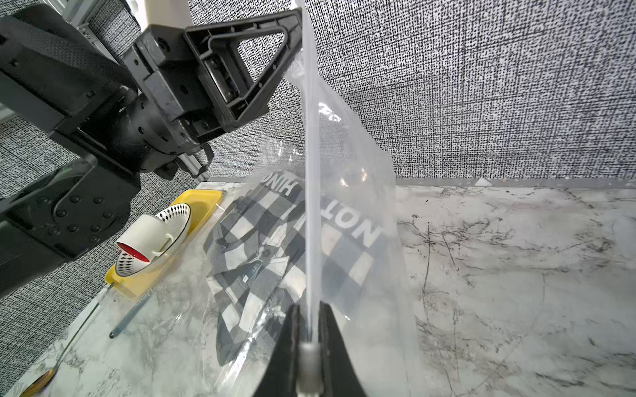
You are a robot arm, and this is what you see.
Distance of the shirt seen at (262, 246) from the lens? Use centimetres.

That's 37 centimetres.

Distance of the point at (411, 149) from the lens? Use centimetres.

42 centimetres.

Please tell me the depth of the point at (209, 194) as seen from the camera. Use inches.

That's 27 inches.

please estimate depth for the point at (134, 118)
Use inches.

Around 7 inches.

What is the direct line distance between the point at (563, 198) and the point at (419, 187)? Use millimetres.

About 173 millimetres.

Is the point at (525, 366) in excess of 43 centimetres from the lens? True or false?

false

